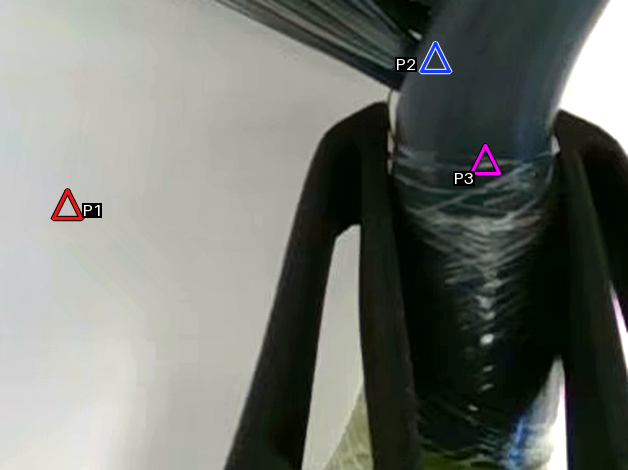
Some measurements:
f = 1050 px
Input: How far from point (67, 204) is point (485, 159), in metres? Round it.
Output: 0.07 metres.
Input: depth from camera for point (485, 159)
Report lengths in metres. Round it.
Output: 0.10 metres.
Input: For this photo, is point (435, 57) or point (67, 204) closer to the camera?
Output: Point (435, 57).
